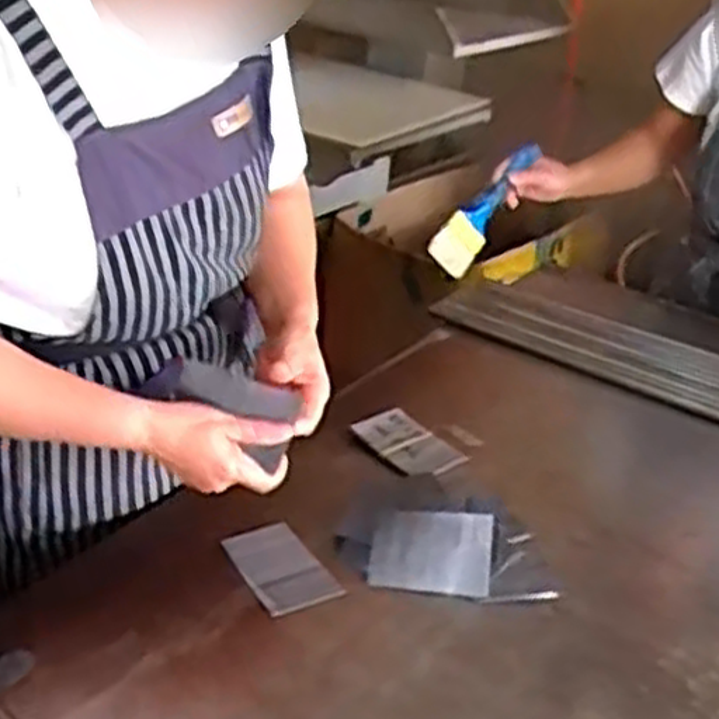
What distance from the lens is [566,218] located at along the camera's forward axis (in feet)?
7.186

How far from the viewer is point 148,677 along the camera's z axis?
78.0 centimetres

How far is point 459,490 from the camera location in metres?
1.005

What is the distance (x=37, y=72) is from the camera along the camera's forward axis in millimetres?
720

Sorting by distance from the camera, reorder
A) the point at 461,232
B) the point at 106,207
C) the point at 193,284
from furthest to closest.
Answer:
the point at 461,232 → the point at 193,284 → the point at 106,207

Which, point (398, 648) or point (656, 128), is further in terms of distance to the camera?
point (656, 128)

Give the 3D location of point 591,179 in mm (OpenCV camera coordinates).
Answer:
(343, -267, 1483)

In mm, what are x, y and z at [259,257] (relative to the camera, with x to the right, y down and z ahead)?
(-99, -100, 965)

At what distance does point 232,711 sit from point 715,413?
799 millimetres

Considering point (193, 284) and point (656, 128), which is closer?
point (193, 284)

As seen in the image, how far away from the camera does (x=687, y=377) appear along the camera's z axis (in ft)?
4.353

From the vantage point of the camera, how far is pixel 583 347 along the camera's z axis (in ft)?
4.393

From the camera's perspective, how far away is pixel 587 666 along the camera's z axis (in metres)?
0.854

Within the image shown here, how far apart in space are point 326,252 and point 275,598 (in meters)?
1.269

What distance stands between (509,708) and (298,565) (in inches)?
8.94

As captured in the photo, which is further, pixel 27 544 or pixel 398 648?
pixel 27 544

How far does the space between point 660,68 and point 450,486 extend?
78.8 cm

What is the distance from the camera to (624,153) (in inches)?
58.53

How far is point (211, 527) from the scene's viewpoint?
940 millimetres

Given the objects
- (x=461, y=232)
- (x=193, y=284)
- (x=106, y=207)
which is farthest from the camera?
(x=461, y=232)

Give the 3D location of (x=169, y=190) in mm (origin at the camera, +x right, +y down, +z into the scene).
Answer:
(-156, -139, 806)

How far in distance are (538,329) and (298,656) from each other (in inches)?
26.09

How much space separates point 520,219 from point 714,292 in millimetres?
745
